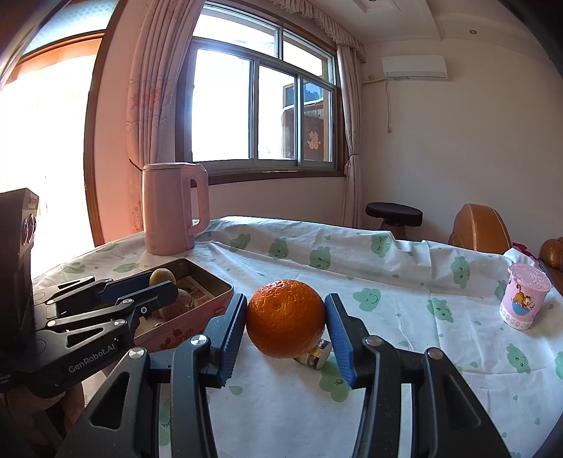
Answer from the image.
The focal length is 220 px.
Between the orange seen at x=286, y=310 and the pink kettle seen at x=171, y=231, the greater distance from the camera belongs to the pink kettle.
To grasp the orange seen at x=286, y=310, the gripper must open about 1.6 inches.
